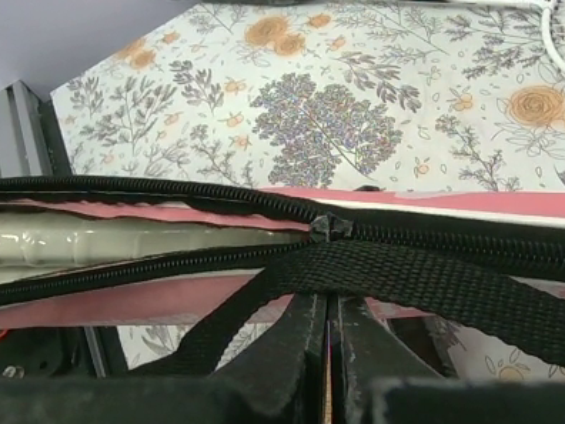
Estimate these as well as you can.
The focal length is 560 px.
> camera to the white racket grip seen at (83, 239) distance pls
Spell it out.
Seven inches.
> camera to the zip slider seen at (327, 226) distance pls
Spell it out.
Six inches.
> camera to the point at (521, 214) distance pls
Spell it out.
Five inches.
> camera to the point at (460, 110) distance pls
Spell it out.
Sixteen inches.
